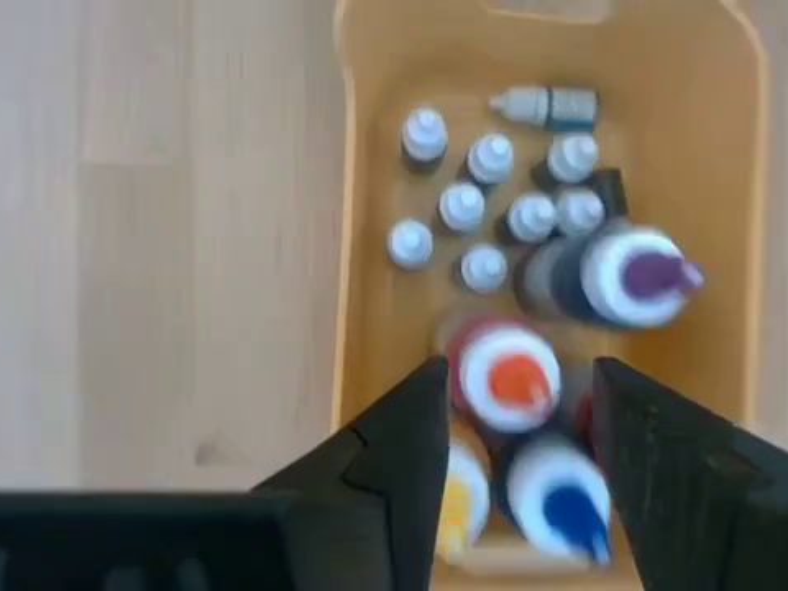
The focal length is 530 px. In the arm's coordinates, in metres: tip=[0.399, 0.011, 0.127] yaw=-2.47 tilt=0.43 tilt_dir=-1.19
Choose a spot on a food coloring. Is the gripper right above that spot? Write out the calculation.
Food coloring: pixel (501, 376)
Going straight down, the gripper lands at: (479, 368)
Gap right in the image ≈ 0.006 m
Gap up in the image ≈ -0.002 m
Image right, in the arm's axes = (cos(yaw), sin(yaw)) = (cos(-2.47), sin(-2.47)) = (-0.783, -0.622)
Image up, in the arm's axes = (-sin(yaw), cos(yaw)) = (0.622, -0.783)
Move = gap right · image right + gap up · image up = 0.006 · (-0.783, -0.622) + (-0.002) · (0.622, -0.783) = (-0.006, -0.002) m
Target = tip + move = (0.399, 0.011) + (-0.006, -0.002) = (0.393, 0.009) m
Distance to move = √((-0.006)² + (-0.002)²) = 0.006 m
Lined up (within 0.02 m)? 0.006 < 0.02, so yes
